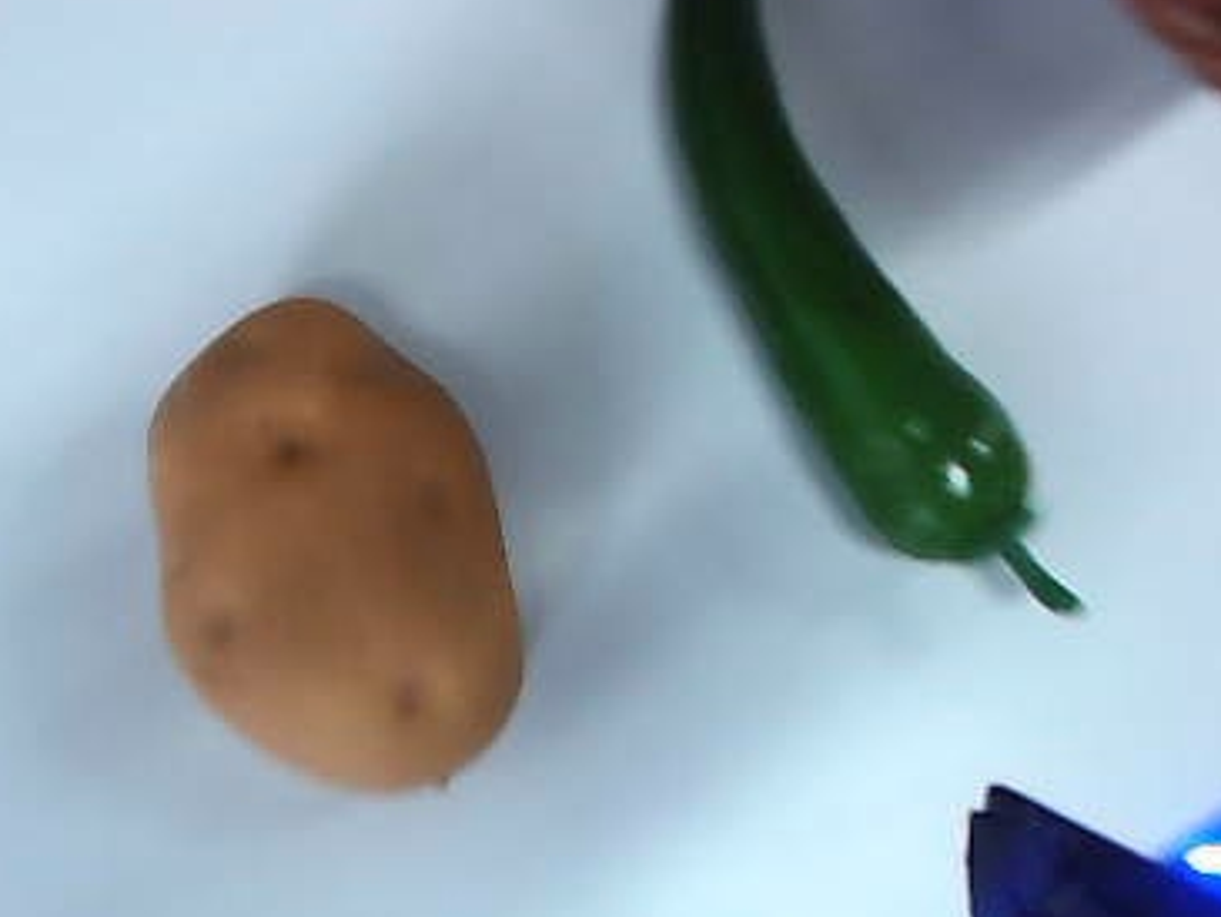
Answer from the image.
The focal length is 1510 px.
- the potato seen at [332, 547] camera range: 24.9 centimetres
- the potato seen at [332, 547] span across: 6.0 centimetres
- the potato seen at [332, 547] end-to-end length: 9.1 centimetres
